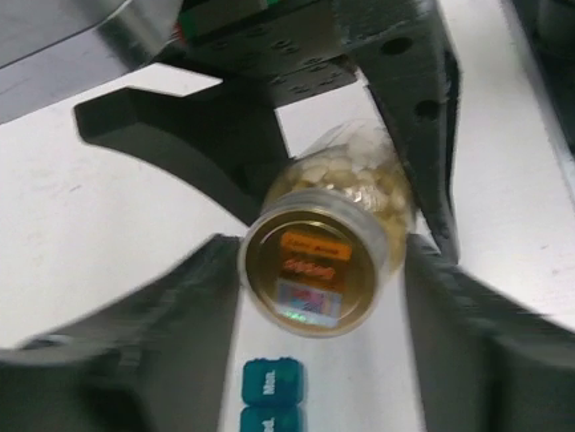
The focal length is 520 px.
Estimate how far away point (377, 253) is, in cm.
13.6
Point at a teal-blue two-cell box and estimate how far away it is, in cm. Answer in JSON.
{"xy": [271, 431], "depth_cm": 32.5}
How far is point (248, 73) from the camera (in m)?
0.161
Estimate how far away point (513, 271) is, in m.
0.351
